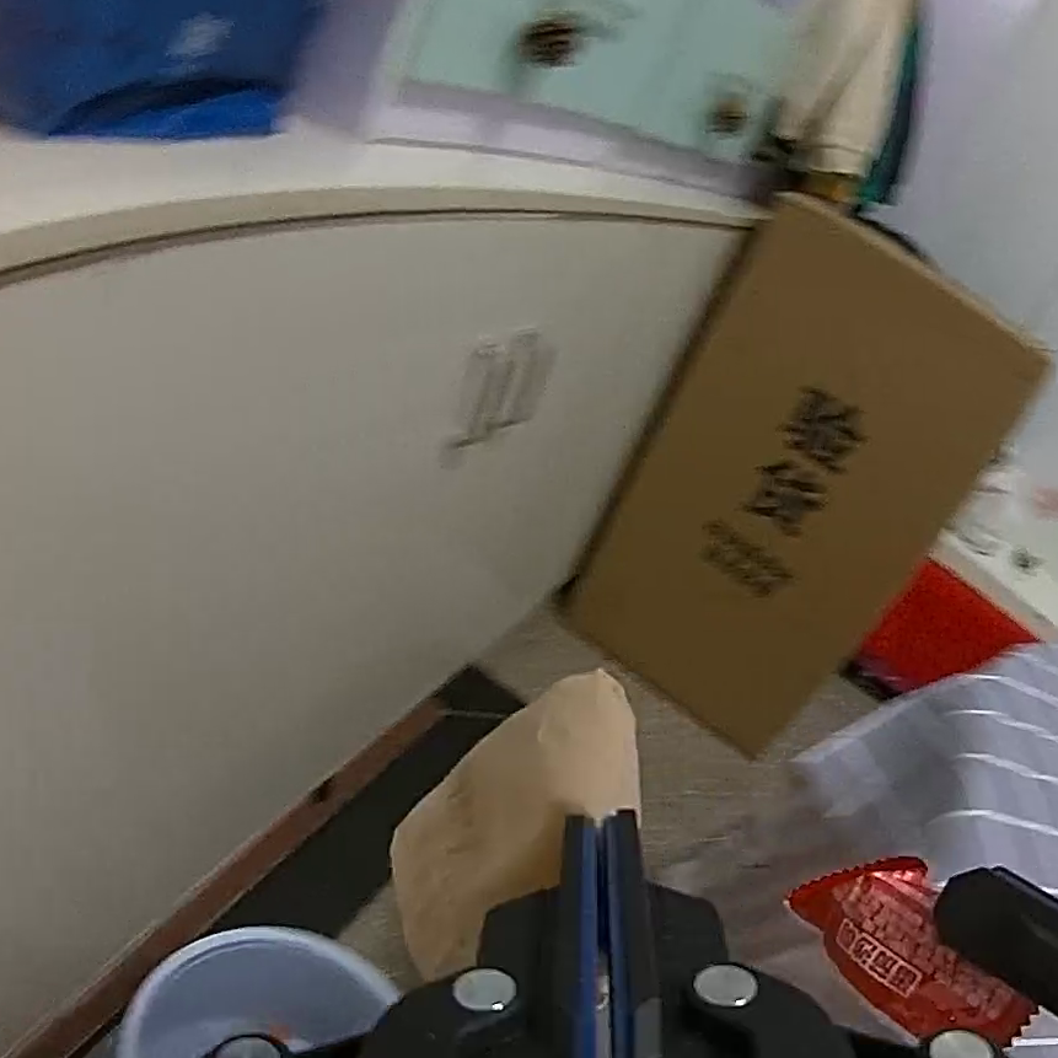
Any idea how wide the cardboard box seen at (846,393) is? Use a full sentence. The cardboard box seen at (846,393) has a width of 439 mm.
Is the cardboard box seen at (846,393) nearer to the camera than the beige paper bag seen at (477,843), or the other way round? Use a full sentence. Between the beige paper bag seen at (477,843) and the cardboard box seen at (846,393), the one more in the foreground is the beige paper bag.
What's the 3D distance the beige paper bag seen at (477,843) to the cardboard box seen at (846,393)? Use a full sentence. The actual distance between the beige paper bag seen at (477,843) and the cardboard box seen at (846,393) is close to 967 mm.
